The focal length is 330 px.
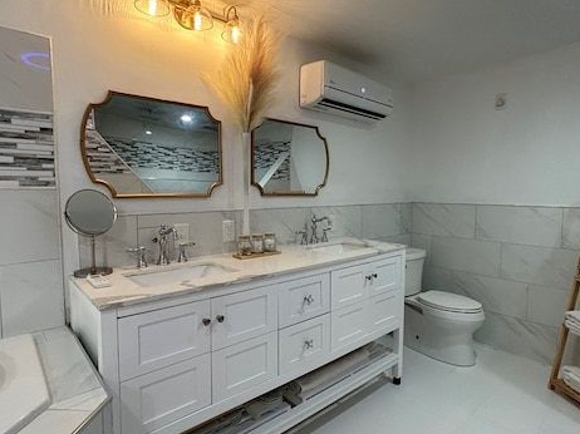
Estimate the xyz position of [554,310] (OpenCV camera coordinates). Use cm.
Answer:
(191, 67, 235)

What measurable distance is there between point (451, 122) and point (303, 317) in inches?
89.6

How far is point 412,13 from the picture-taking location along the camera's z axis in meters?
1.84

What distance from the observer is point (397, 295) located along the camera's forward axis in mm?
2153

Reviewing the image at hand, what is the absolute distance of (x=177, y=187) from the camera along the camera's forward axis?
171 centimetres

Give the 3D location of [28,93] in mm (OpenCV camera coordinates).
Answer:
(-1047, -495, 1312)

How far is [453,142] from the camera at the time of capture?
9.36 feet

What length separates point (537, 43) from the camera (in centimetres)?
219

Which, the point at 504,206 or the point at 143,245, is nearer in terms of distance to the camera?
the point at 143,245

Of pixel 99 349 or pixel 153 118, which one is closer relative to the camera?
pixel 99 349

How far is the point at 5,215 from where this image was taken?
4.24 feet

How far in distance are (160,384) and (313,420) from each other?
3.40 feet

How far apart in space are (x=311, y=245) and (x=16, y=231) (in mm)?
1563

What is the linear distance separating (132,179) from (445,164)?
2550 millimetres

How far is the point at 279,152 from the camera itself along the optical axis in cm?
216

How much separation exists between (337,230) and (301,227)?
37 cm

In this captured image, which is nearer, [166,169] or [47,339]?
[47,339]

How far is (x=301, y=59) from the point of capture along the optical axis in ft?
7.27

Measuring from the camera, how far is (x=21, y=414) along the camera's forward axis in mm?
895

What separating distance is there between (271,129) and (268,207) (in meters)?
0.50

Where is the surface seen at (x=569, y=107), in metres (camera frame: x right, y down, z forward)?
(1.95, -0.77, 2.25)

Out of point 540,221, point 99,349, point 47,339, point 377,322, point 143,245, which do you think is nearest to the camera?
point 99,349

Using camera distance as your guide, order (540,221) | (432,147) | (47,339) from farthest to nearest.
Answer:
(432,147) → (540,221) → (47,339)
